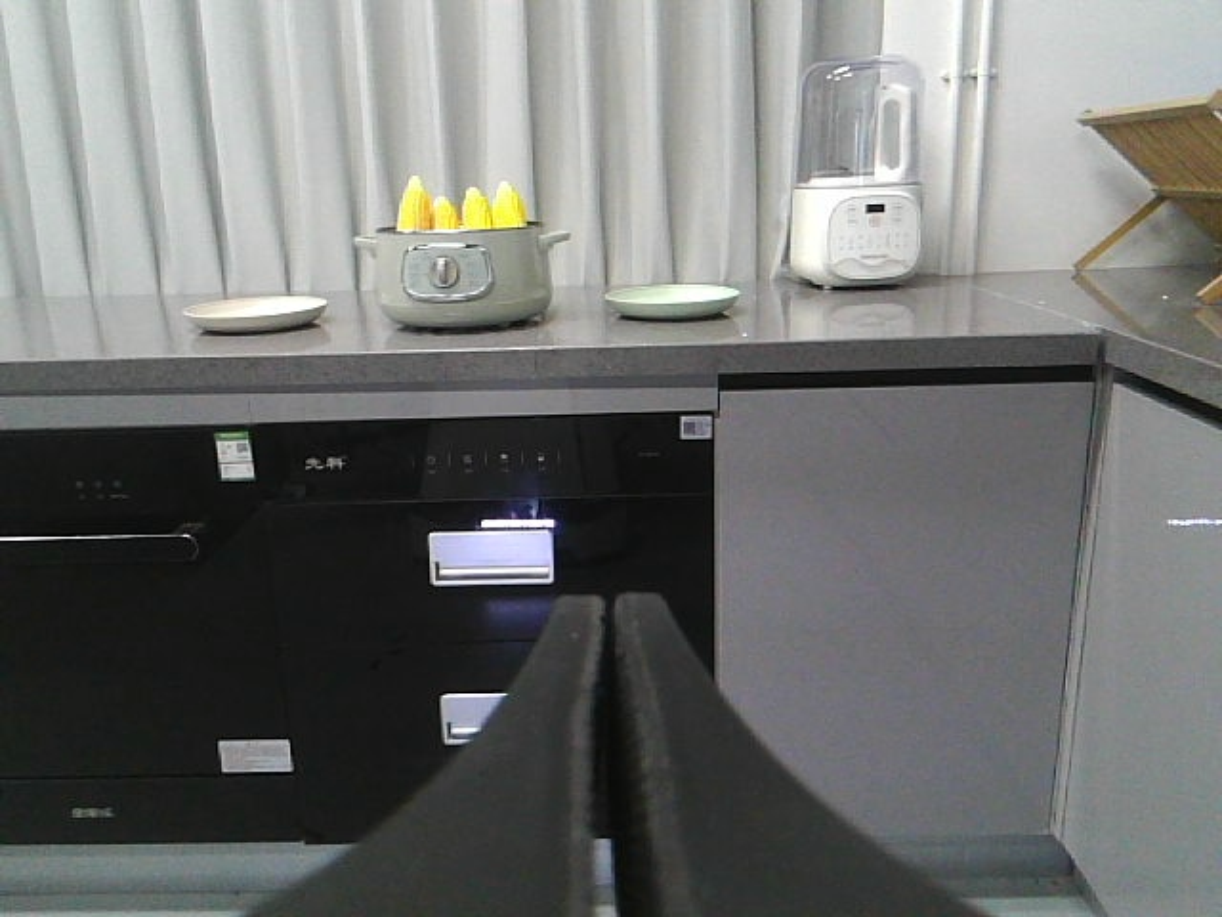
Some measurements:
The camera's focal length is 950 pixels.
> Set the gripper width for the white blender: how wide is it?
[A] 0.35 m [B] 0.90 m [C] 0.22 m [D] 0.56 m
[C]
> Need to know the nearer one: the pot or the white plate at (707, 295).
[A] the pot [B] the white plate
[A]
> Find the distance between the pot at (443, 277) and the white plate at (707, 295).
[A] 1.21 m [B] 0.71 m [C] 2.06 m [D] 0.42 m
[D]
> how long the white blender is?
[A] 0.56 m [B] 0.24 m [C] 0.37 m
[C]
